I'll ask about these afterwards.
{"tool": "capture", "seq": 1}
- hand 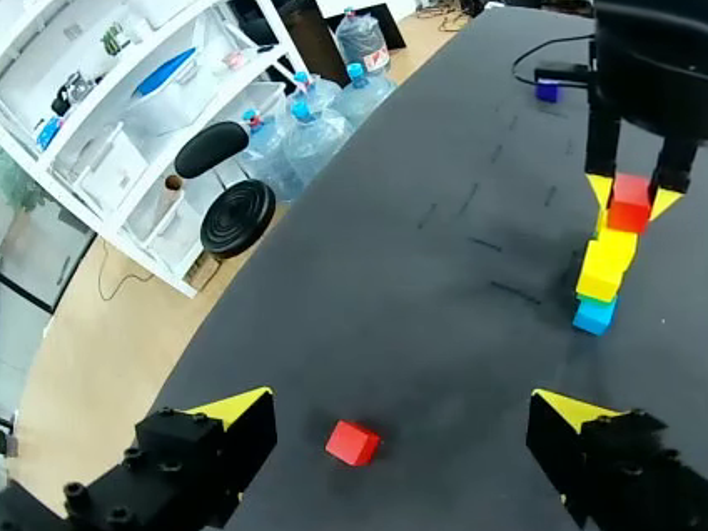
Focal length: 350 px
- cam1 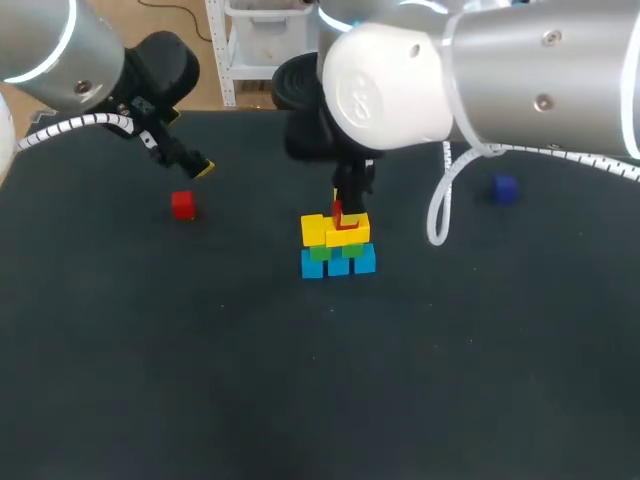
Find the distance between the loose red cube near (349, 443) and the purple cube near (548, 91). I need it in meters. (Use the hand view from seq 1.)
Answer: 0.490 metres
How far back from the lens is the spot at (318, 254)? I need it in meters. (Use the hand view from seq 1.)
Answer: 0.410 metres
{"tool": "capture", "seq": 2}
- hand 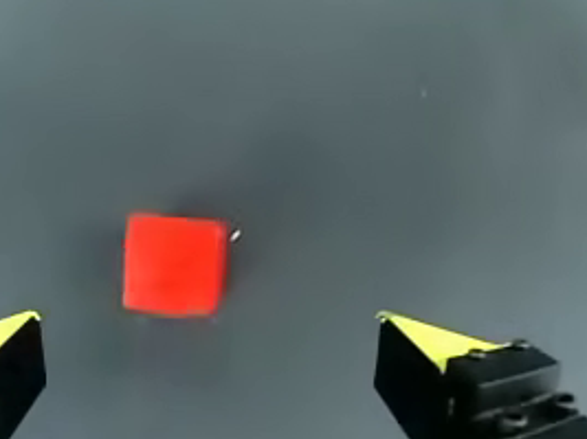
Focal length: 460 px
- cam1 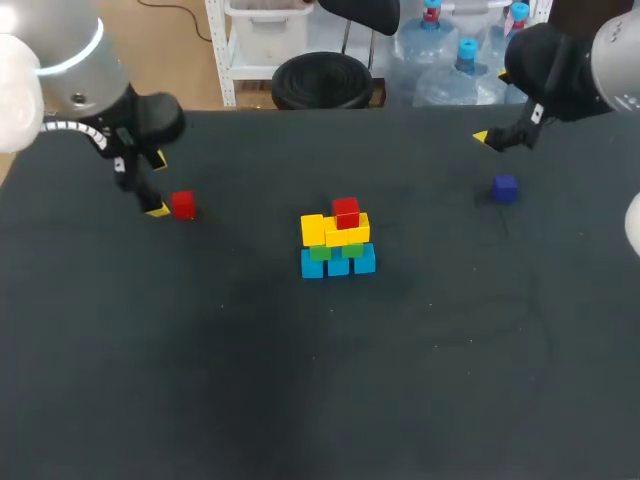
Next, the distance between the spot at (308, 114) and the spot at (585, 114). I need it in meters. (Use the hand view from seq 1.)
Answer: 0.975 metres
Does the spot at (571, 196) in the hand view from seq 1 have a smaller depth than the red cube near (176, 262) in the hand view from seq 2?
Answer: No
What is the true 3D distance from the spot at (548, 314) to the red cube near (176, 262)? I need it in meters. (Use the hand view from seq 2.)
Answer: 0.160 metres
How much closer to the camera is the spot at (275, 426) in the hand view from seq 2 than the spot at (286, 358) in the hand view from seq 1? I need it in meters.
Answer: 0.183 metres
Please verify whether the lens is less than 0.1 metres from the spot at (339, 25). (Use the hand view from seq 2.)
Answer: No
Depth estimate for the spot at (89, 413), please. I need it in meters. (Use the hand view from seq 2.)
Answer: 0.170 metres
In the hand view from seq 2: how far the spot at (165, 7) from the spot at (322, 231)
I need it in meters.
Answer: 0.117 metres
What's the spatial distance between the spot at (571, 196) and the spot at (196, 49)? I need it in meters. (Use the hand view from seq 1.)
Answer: 1.403 metres
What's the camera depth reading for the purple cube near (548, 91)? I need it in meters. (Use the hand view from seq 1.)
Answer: 0.388 metres
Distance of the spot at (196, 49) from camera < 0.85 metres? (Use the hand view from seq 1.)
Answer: No
